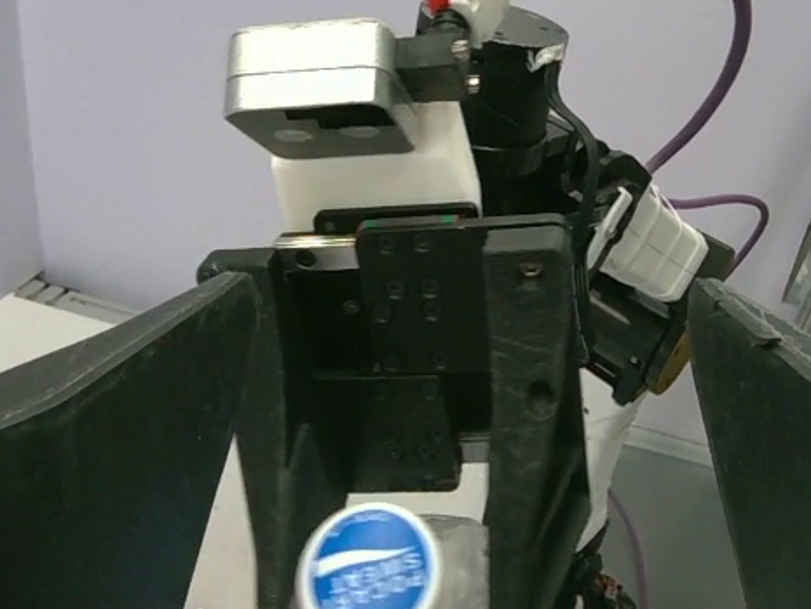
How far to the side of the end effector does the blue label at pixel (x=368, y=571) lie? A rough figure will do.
20 mm left.

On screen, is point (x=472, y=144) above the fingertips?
Yes.

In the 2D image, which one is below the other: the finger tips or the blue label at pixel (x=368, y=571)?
The blue label at pixel (x=368, y=571).

